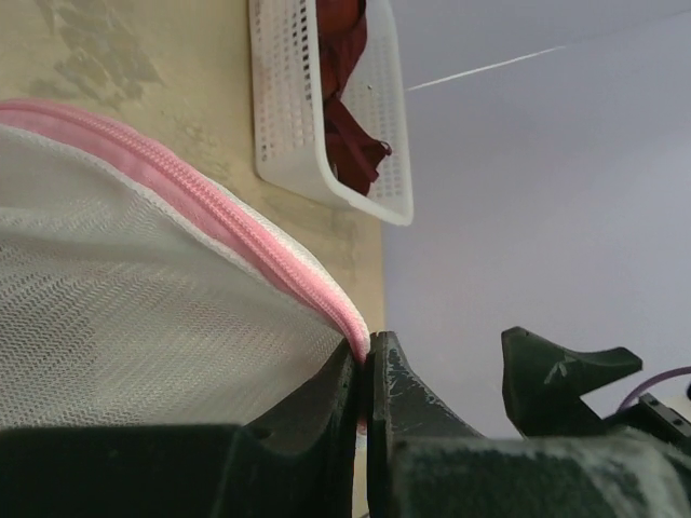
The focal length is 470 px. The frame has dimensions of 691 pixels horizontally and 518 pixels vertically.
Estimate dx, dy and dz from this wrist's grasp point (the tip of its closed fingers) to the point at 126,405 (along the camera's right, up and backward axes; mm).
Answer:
(-75, -18, 0)

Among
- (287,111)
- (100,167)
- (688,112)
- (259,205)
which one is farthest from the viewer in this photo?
(688,112)

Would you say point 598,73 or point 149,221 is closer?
point 149,221

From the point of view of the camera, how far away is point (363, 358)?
0.396ft

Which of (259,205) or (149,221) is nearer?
(149,221)

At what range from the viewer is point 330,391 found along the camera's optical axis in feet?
0.317

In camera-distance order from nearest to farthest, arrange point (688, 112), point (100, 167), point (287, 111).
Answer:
1. point (100, 167)
2. point (287, 111)
3. point (688, 112)

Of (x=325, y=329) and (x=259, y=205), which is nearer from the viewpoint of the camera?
(x=325, y=329)

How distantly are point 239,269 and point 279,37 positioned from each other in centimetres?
43.4

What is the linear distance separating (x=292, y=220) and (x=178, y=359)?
0.430 metres

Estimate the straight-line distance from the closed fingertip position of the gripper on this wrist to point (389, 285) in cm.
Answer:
68.2

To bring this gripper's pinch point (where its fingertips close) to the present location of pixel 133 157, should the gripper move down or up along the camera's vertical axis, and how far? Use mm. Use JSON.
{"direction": "up", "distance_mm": 53}

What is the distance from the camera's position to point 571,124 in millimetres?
743

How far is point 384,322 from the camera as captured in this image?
0.788 m

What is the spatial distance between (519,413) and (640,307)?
0.478 metres

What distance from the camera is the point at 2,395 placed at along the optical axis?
141 millimetres

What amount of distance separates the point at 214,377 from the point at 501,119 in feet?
2.564

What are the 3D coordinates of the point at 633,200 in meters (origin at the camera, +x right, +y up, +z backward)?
(0.447, 0.092, -0.674)

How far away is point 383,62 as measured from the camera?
689mm

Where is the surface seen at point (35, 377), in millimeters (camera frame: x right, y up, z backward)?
(-89, -34, -142)

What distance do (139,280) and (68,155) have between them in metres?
0.037

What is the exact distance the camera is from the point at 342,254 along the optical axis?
0.678 metres

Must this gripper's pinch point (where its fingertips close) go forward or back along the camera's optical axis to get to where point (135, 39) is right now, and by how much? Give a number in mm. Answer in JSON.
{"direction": "forward", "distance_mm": 250}

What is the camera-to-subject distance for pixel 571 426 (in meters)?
0.288

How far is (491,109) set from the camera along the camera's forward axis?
2.676 ft

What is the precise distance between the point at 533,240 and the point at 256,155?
0.463m

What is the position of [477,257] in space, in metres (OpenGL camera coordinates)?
(0.225, 0.003, -0.766)
